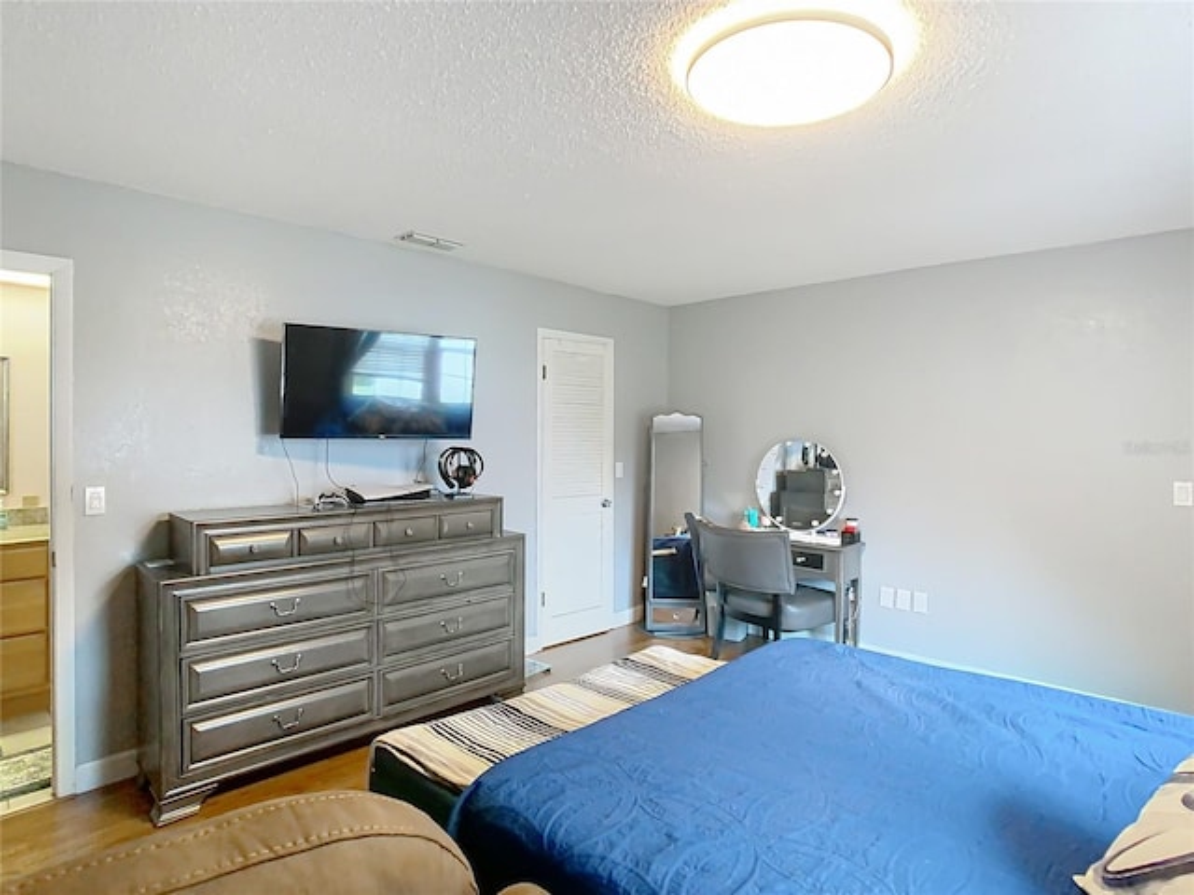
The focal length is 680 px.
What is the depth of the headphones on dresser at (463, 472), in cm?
368.8
